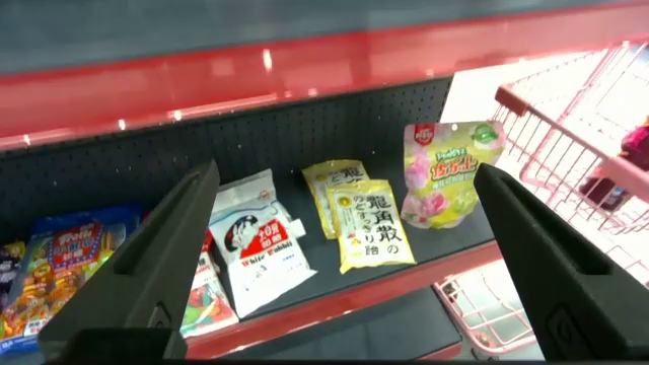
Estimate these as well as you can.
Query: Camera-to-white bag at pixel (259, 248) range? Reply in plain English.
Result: Along the camera's viewing axis, the white bag at pixel (259, 248) is 55.4 centimetres out.
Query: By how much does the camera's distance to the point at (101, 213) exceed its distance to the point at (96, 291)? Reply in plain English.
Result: The front-to-back separation from the point at (96, 291) back to the point at (101, 213) is 52.9 centimetres.
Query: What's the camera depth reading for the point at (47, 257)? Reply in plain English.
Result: The range from the camera to the point at (47, 257) is 53.7 centimetres.
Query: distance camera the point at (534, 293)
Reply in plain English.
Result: Looking through the camera, the point at (534, 293) is about 9.4 centimetres away.
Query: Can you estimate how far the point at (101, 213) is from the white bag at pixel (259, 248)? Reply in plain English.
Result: The real-world distance between the white bag at pixel (259, 248) and the point at (101, 213) is approximately 30.5 centimetres.
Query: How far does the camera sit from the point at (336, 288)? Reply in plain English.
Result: The distance between the camera and the point at (336, 288) comes out to 55.0 centimetres.
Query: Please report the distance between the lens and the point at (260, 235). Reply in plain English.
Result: The point at (260, 235) has a depth from the camera of 56.6 centimetres.
